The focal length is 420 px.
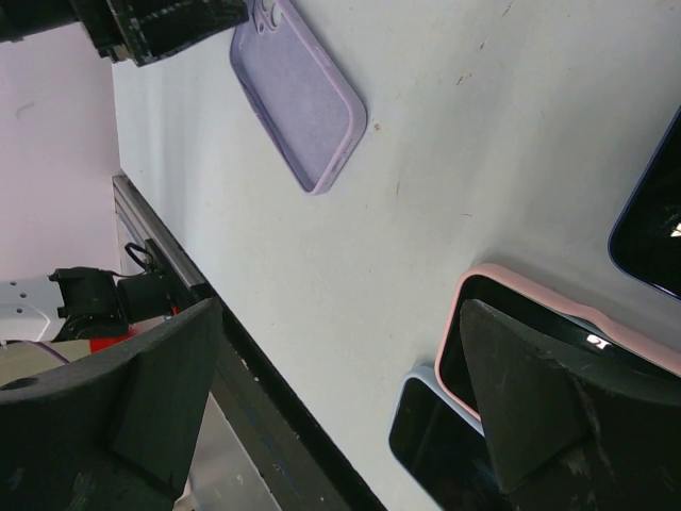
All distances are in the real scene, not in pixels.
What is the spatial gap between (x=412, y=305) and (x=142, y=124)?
1.705 ft

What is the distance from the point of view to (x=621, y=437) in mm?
63

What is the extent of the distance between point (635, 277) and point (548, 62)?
8.6cm

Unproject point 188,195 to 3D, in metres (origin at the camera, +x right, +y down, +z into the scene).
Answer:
(-0.184, -0.074, 0.489)

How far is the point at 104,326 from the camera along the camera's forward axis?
504 mm

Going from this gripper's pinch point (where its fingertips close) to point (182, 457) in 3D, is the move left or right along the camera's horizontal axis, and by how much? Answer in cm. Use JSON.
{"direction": "left", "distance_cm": 4.3}

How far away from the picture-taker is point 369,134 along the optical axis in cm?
23.9

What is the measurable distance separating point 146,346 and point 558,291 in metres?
0.154

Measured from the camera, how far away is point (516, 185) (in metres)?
0.177

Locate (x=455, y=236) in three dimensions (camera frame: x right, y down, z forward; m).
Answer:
(0.055, -0.011, 0.207)

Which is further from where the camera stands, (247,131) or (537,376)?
(247,131)

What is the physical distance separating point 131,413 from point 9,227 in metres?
0.806

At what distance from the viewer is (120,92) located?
25.25 inches

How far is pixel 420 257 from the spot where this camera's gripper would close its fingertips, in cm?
9.0

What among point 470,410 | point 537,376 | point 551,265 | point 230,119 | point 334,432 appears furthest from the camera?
point 230,119

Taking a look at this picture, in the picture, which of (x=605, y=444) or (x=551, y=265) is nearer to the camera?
(x=605, y=444)

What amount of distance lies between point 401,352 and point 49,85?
0.692m

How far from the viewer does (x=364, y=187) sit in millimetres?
252

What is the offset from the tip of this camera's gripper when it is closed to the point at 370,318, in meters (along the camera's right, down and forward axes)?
(0.018, 0.022, 0.122)

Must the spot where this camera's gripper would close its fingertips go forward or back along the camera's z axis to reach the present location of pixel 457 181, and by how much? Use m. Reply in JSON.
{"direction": "forward", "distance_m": 0.050}

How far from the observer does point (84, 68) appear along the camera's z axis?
25.31 inches

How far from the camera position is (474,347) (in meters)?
0.134

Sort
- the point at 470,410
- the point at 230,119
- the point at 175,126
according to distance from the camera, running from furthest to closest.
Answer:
1. the point at 175,126
2. the point at 230,119
3. the point at 470,410

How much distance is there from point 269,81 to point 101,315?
36.3 centimetres

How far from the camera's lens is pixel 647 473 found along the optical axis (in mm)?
61

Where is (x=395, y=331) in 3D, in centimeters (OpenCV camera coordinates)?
(3.1, 4.5, 25.5)

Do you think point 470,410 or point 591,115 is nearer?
point 591,115
